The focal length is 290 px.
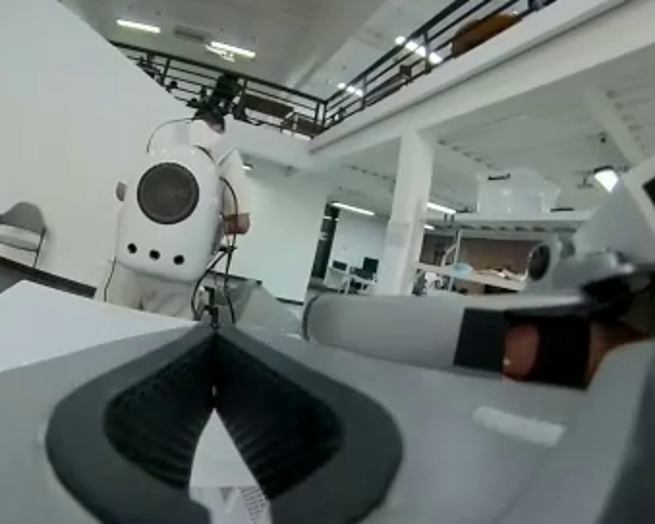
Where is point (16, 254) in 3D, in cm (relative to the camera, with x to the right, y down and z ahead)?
(-287.0, 12.4, 177.8)

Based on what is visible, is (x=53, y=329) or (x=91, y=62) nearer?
(x=53, y=329)

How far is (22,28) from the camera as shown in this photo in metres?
1.260

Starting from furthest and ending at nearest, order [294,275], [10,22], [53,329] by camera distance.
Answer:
[294,275], [10,22], [53,329]

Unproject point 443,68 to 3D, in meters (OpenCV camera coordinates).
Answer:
(1.171, -1.638, 2.370)

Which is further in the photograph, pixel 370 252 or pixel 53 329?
pixel 370 252

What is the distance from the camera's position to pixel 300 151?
14.966 ft

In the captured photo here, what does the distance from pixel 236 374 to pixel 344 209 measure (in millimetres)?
4955

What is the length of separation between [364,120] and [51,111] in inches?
140.73

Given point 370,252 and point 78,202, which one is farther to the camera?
point 370,252

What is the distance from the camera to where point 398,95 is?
113.97 inches

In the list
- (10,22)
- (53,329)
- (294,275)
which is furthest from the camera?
(294,275)

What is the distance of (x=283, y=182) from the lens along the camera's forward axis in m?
4.709

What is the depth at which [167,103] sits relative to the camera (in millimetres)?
2367

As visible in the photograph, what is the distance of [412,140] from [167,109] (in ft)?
8.268

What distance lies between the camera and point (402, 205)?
2.839 metres

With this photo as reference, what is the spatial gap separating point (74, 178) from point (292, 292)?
375.0 centimetres

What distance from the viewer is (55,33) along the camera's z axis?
150.6cm

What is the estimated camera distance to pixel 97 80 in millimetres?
1896

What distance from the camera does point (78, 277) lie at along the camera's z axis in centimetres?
215.2

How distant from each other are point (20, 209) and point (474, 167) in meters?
5.284

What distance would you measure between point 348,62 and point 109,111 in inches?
166.22

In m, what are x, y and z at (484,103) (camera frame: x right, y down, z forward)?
(1.296, -1.124, 2.101)
